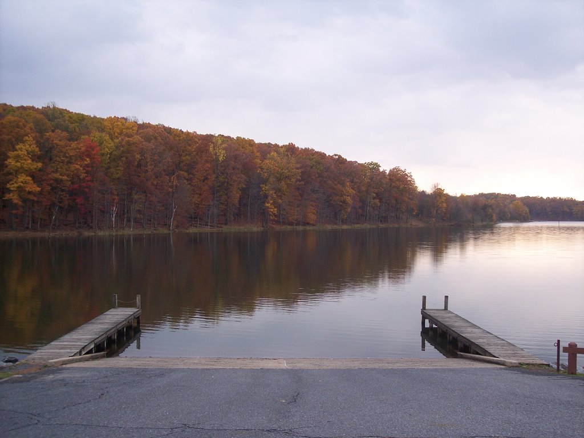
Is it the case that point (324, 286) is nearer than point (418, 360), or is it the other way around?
point (418, 360)

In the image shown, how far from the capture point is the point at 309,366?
9914mm

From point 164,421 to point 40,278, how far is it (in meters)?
21.4

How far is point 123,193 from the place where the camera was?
59125 millimetres

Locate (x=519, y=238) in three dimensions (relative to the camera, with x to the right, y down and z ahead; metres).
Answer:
(33.03, 2.86, 64.56)

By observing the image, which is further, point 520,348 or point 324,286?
point 324,286

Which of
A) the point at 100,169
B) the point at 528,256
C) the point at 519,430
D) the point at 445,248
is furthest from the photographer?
the point at 100,169

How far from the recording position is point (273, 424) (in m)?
6.20

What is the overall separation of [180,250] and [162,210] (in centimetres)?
2586

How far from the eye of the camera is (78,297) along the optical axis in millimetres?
19516

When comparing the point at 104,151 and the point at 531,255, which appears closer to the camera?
the point at 531,255

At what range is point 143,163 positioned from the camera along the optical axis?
60.3 m

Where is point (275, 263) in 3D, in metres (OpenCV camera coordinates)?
(-1.22, 3.26, 32.31)

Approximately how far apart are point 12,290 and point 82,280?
3.59 meters

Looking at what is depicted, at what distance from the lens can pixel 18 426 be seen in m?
6.08

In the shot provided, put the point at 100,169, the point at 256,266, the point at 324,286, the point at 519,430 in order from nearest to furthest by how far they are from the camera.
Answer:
1. the point at 519,430
2. the point at 324,286
3. the point at 256,266
4. the point at 100,169

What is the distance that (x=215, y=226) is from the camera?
230 feet

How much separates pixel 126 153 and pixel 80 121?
14225mm

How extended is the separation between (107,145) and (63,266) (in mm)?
33902

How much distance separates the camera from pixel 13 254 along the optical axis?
1332 inches

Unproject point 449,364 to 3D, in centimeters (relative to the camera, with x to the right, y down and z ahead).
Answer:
(372, 343, 1049)

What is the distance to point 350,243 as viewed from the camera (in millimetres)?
52281

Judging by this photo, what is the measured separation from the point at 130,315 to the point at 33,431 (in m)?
9.32
